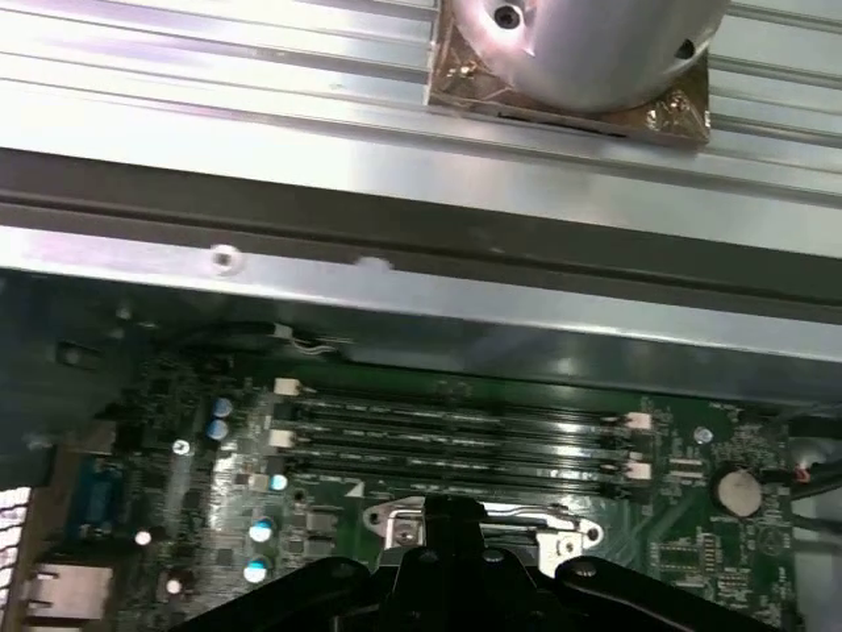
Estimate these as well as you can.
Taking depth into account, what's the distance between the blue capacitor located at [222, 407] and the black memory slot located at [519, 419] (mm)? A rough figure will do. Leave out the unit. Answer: 125
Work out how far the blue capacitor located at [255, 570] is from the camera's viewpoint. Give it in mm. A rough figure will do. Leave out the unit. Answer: 201
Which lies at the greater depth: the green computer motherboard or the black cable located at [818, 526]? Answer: black cable
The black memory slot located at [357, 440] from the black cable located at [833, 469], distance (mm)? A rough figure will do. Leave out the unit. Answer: 230
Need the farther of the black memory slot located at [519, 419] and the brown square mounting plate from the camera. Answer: brown square mounting plate
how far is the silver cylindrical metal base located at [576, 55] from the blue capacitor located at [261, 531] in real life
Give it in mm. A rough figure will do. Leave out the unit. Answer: 256
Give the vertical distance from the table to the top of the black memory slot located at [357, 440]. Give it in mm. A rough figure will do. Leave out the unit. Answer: 37
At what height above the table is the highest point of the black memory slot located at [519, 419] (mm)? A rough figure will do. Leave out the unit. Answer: 35
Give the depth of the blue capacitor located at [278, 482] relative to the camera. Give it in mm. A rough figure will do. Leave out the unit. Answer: 208
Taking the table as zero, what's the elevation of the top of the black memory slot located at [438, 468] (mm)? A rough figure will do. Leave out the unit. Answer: 34
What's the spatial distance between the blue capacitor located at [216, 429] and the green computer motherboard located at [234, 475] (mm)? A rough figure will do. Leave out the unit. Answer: 22
